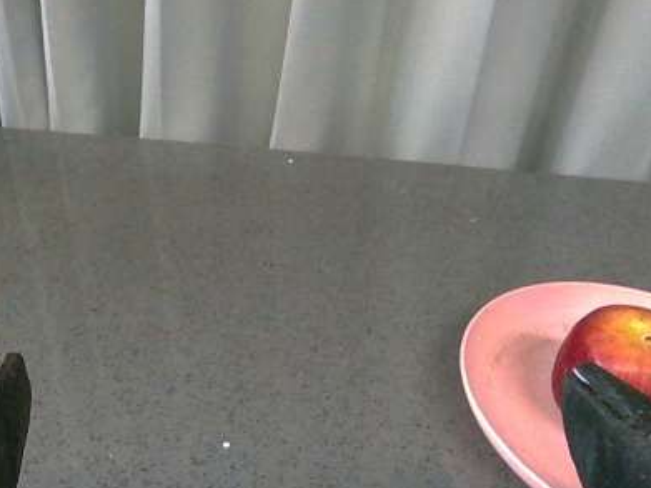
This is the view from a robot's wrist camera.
### How far left or right should I steer the arm to line up with the plate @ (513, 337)?
Around 0.194m right.

### left or right to line up w/ the apple?
right

